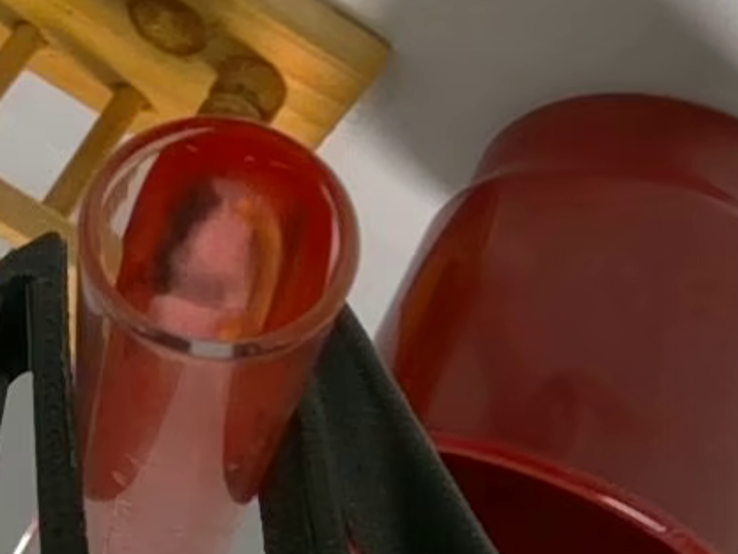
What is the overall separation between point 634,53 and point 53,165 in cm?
17.8

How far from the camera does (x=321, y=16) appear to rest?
0.812 feet

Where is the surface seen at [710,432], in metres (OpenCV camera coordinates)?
(0.052, 0.025, 0.203)

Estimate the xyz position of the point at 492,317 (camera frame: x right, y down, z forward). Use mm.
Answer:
(20, 7, 212)

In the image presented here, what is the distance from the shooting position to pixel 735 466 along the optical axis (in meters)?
0.204

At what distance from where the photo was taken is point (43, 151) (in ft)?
1.103

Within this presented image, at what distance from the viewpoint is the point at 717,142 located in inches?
9.24

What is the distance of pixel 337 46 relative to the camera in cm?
24.7

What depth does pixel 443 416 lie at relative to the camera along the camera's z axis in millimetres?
199

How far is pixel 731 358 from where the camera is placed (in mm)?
212

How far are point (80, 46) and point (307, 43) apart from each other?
0.060m

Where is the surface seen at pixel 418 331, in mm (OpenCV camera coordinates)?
(8, 10, 220)

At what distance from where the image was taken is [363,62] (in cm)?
25.0

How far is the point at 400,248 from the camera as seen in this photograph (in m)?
0.312
